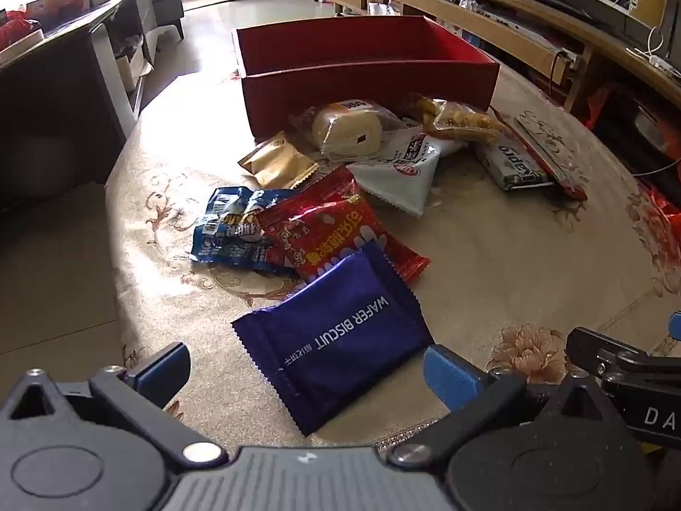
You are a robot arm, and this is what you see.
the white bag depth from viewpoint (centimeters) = 25
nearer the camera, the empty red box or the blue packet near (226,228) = blue packet
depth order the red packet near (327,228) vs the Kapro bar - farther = Kapro bar
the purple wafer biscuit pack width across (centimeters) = 7
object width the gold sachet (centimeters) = 4
